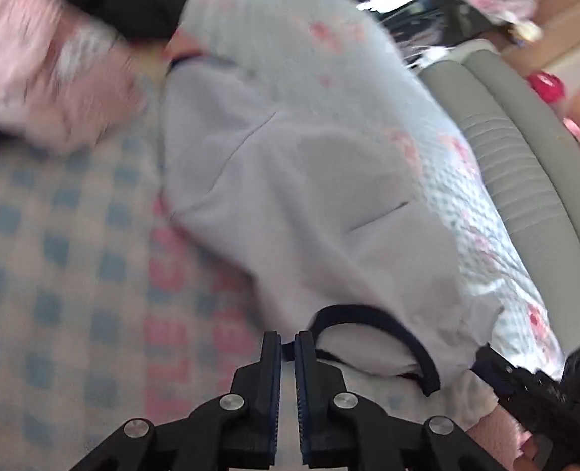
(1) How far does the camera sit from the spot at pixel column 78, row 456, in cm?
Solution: 8.6 centimetres
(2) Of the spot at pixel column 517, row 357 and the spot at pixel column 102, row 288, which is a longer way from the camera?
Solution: the spot at pixel column 517, row 357
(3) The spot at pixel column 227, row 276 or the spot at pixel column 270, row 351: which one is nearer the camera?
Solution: the spot at pixel column 270, row 351
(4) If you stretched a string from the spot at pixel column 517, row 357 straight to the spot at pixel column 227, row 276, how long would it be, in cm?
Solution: 52.9 centimetres
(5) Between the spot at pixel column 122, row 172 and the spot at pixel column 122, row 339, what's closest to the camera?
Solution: the spot at pixel column 122, row 339
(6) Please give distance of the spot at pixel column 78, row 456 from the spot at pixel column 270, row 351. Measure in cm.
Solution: 10.6 centimetres
